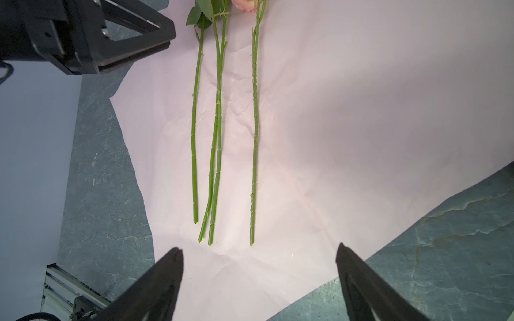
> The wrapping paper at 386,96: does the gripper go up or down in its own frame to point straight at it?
Up
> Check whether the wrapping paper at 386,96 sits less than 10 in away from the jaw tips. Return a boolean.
True
